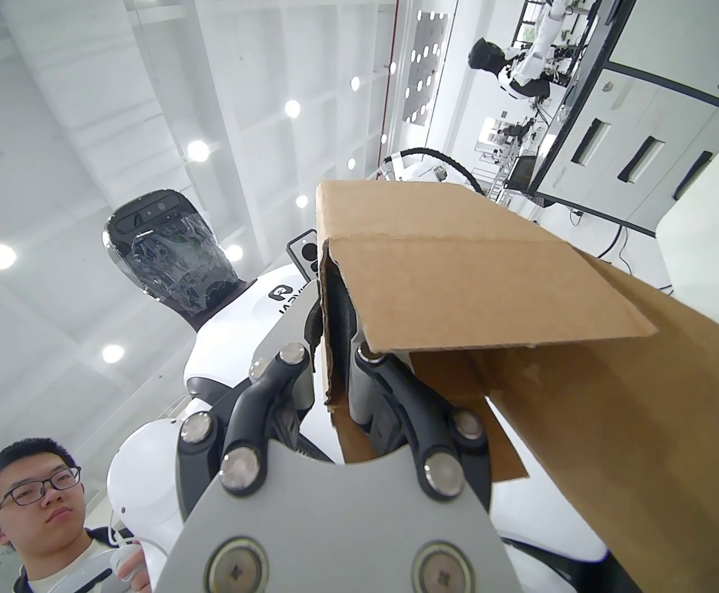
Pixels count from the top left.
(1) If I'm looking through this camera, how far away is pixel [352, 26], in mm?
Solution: That's 4307 mm.
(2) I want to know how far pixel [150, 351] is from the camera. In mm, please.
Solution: The camera is 3701 mm from pixel [150, 351].
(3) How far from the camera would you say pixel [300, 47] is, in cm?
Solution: 365.8 cm or so.
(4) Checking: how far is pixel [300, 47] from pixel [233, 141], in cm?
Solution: Estimated: 183.1 cm.
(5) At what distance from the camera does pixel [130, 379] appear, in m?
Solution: It's 3.584 m away.
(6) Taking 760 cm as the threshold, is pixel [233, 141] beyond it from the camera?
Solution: No
